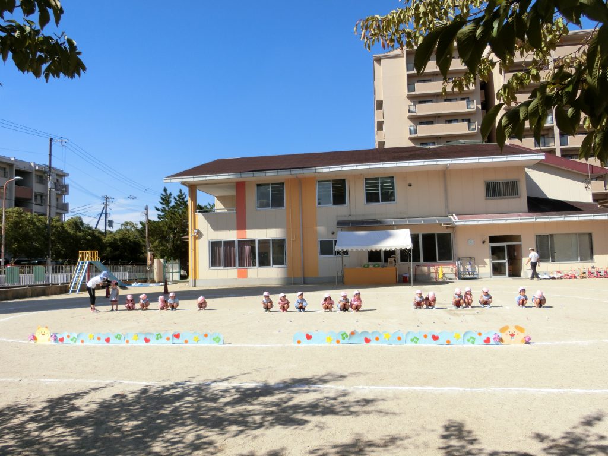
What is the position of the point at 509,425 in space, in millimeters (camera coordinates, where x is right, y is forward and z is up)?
(1947, 4094, -1868)

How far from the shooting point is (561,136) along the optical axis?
44.9 m

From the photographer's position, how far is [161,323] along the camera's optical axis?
1150cm

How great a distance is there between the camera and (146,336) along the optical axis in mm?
9000

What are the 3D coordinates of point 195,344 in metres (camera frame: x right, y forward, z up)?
(-2.18, 8.66, -2.32)

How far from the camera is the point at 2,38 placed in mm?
3521

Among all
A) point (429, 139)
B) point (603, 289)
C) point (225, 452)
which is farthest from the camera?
point (429, 139)

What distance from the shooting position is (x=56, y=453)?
3814 millimetres

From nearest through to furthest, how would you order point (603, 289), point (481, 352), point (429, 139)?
point (481, 352), point (603, 289), point (429, 139)

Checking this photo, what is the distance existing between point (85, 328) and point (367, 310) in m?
7.68

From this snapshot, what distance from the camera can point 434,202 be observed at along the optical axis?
79.7 feet

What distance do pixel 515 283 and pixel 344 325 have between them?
13046mm

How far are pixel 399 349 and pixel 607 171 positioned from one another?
2999cm

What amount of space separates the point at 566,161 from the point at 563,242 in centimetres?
759

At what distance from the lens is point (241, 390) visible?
5.50 metres

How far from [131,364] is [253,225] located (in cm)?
1859

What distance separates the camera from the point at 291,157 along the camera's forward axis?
100ft

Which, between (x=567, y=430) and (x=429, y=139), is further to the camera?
(x=429, y=139)

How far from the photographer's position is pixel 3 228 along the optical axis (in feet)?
113

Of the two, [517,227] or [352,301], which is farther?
[517,227]

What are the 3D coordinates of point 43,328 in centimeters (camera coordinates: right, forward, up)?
(-587, 976, -227)

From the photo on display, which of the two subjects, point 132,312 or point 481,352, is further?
point 132,312

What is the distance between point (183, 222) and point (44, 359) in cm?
3650
